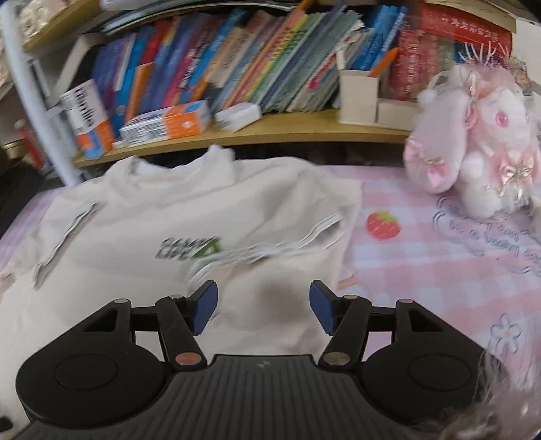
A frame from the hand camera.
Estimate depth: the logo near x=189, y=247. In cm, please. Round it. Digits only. 25
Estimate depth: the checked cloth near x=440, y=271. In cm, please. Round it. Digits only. 19
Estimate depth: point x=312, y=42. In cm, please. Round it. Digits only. 28
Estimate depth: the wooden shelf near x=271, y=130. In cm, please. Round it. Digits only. 33
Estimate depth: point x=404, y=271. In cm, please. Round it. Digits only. 20
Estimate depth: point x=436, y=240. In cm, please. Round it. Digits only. 21
